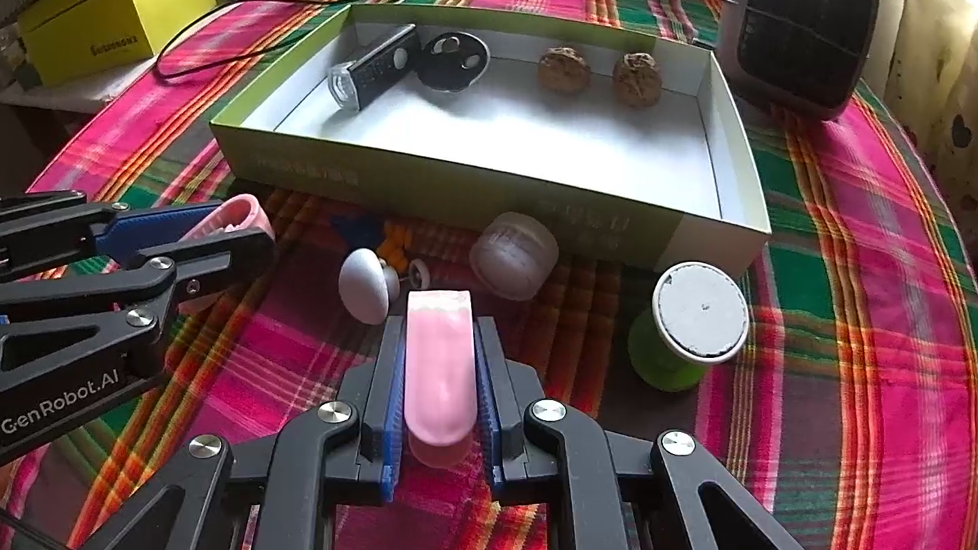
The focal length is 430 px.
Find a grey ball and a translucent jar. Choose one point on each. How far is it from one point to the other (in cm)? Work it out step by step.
Grey ball: at (366, 285), depth ≈ 13.3 cm
Translucent jar: at (514, 253), depth ≈ 13.3 cm
Offset across the image ≈ 4.8 cm
Depth offset = 13.3 - 13.3 = 0.0 cm
Total distance = sqrt(offset across the image^2 + depth offset^2) = sqrt(4.8^2 + 0.0^2) = 4.8 cm
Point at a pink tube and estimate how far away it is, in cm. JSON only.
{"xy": [438, 367], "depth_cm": 10.0}
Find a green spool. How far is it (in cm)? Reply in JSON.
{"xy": [691, 326], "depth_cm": 10.2}
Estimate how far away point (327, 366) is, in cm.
13.7
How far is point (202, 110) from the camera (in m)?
0.260
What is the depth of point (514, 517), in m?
0.100
